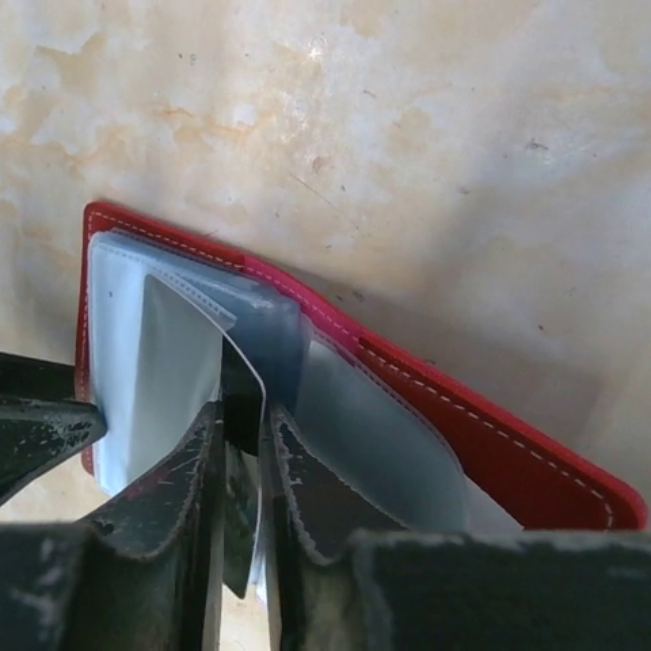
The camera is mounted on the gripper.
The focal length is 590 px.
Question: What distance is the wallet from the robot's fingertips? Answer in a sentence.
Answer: That's about 3.1 cm.

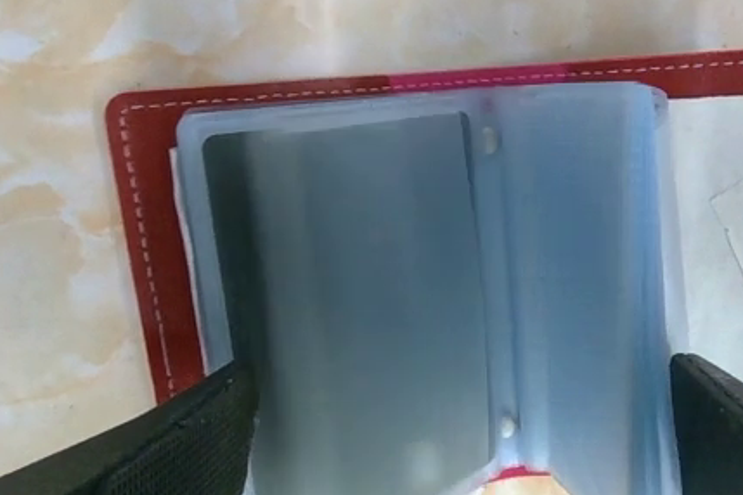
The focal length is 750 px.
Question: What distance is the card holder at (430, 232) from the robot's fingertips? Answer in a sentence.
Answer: That's about 3.2 cm.

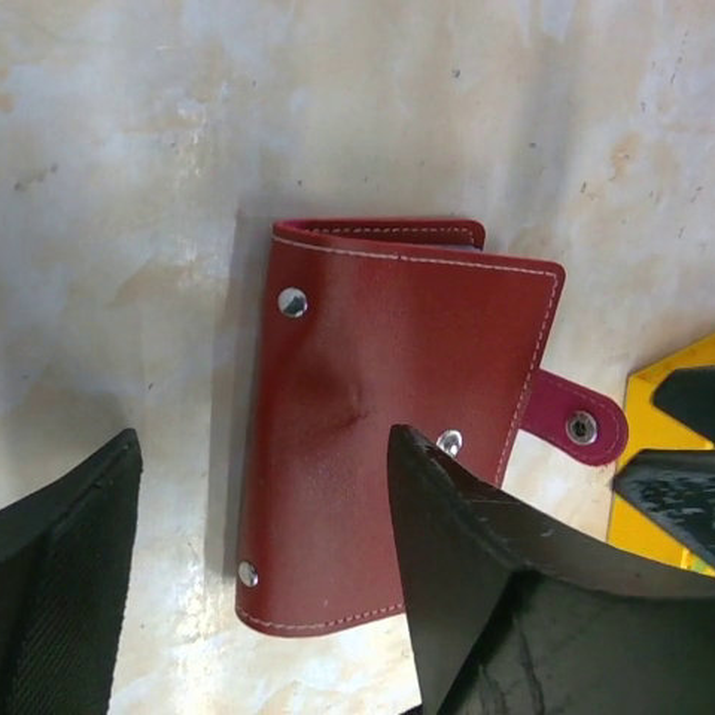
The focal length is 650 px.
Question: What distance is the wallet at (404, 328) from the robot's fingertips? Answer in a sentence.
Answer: That's about 4.2 cm.

